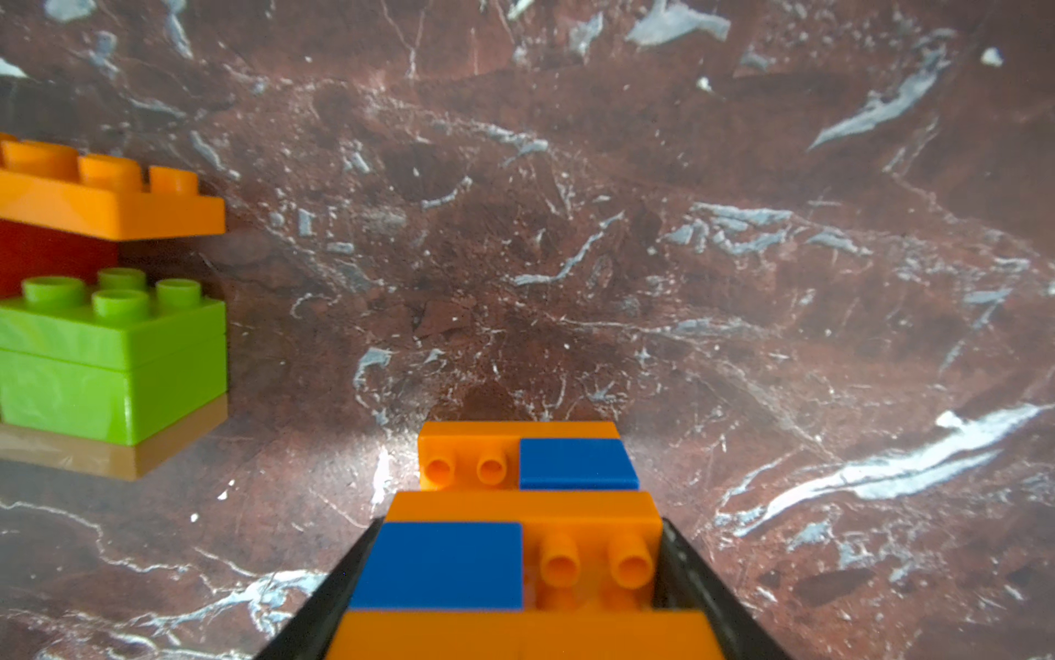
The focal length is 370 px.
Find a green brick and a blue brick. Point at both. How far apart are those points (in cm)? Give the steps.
Green brick: at (115, 331), depth: about 8.5 cm
Blue brick: at (452, 567), depth: about 7.3 cm
Gap across the image: about 9.1 cm
Depth gap = 8.5 - 7.3 = 1.2 cm
Total distance = sqrt(gap across the image^2 + depth gap^2) = sqrt(9.1^2 + 1.2^2) = 9.2 cm
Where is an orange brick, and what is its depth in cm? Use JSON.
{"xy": [467, 452], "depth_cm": 11.6}
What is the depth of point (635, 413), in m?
0.124
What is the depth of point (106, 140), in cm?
10.4
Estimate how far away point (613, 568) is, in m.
0.081
